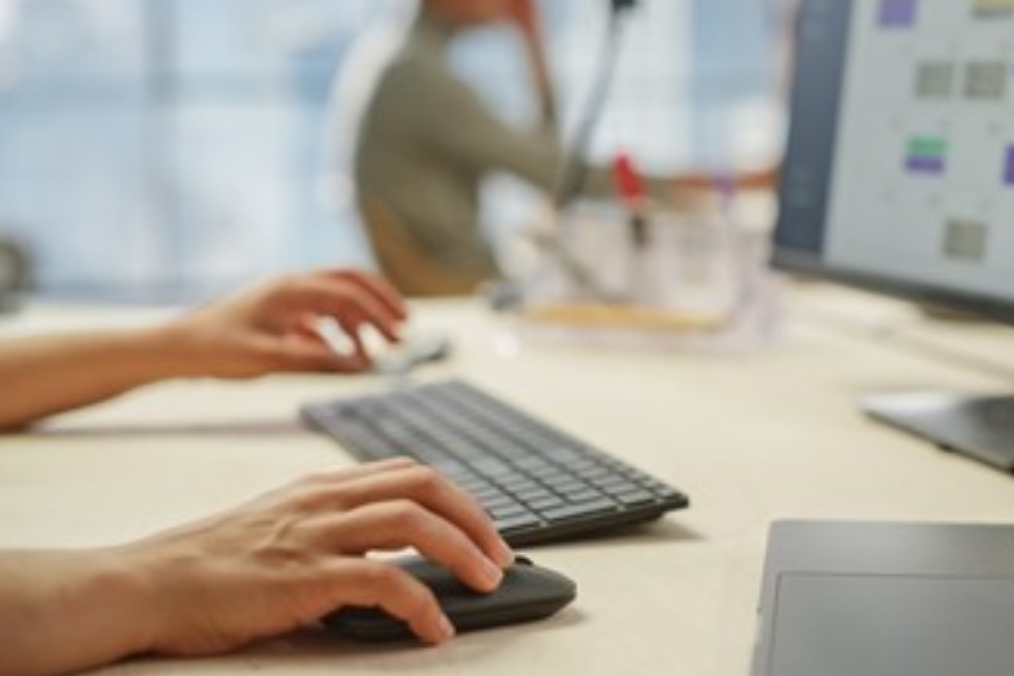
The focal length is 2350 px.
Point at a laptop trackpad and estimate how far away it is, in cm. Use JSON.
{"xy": [919, 658], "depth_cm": 93.7}
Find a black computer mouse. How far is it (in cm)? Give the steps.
Position in the image: (463, 603)
Edge pixels: (324, 621), (575, 587)
Apparent size = √((575 - 324)² + (621 - 587)²) = 253 px
True size ≈ 10.7 cm
Distance = focal length × true size / apparent size = 2350 × 10.7 / 253 = 99.4 cm
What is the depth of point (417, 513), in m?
0.984
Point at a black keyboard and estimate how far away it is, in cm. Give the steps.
Position in the image: (500, 460)
Edge pixels: (305, 407), (683, 507)
Apparent size = √((683 - 305)² + (507 - 407)²) = 391 px
True size ≈ 20.0 cm
Distance = focal length × true size / apparent size = 2350 × 20.0 / 391 = 120.2 cm
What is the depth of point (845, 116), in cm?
150.6
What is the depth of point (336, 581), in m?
0.963
